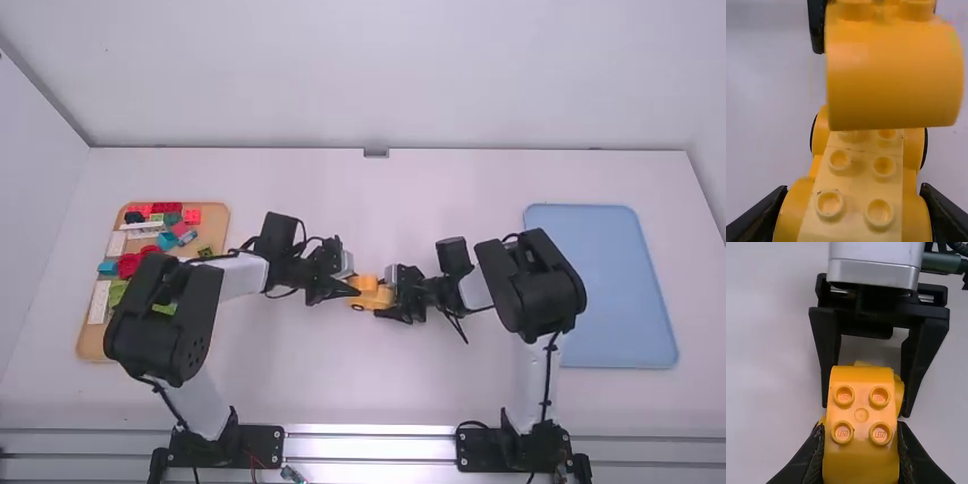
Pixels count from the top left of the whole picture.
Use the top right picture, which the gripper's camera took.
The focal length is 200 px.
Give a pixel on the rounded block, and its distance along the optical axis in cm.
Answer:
[892,76], 4.6 cm

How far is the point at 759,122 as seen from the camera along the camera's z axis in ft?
0.481

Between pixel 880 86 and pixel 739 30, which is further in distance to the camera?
pixel 739 30

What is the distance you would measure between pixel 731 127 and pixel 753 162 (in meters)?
0.038

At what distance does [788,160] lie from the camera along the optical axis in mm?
125

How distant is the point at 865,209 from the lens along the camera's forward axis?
6.1 centimetres

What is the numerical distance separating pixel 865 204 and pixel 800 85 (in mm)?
133

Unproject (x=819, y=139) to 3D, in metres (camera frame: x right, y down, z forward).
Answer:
(-0.013, 0.008, 0.094)

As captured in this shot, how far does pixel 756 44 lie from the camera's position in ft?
0.740

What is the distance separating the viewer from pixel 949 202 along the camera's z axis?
7.1 cm

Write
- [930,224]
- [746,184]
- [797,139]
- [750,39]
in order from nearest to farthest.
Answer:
[930,224]
[746,184]
[797,139]
[750,39]

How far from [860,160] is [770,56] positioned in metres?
0.178

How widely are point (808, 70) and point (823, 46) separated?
122 mm

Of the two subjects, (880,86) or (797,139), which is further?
(797,139)

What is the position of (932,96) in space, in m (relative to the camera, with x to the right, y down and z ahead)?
(0.021, -0.006, 0.047)

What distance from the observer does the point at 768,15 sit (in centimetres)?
28.0

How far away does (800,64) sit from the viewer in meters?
0.196

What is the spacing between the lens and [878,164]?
0.072 metres
